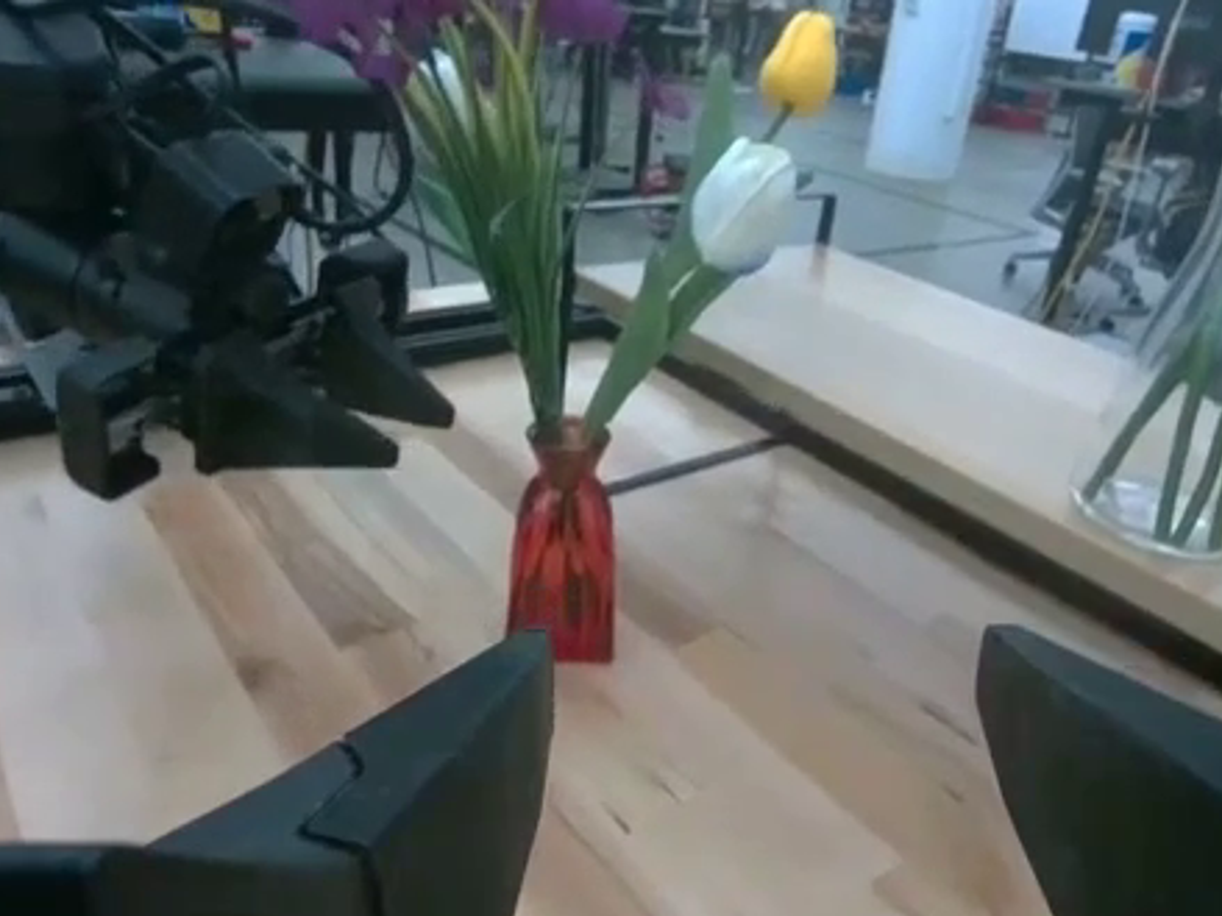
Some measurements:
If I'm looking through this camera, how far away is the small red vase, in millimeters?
~404 mm.
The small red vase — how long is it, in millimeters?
~113 mm.
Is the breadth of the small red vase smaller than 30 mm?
No.
